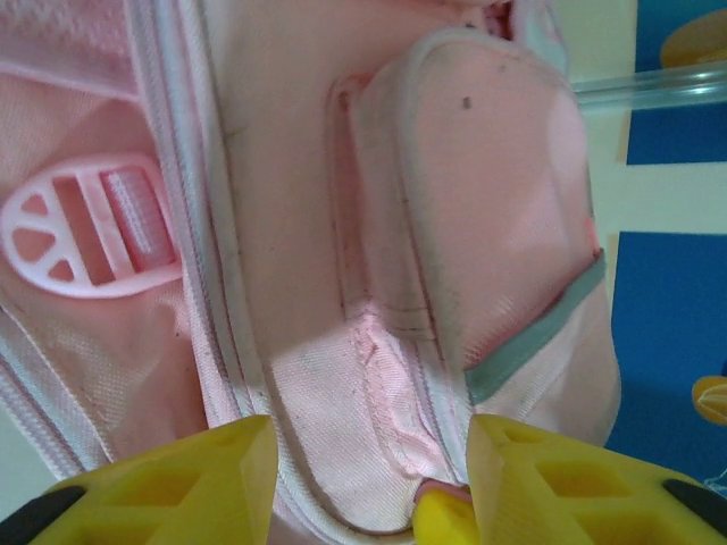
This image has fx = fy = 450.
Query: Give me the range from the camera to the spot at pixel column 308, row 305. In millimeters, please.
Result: 120 millimeters
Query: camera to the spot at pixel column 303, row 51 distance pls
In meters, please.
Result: 0.12 meters
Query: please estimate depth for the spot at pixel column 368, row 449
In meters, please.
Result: 0.13 meters
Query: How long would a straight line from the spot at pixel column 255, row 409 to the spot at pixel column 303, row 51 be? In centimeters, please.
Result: 9 centimeters
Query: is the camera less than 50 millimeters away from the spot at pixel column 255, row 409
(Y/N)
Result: N
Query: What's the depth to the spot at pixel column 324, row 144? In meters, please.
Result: 0.12 meters
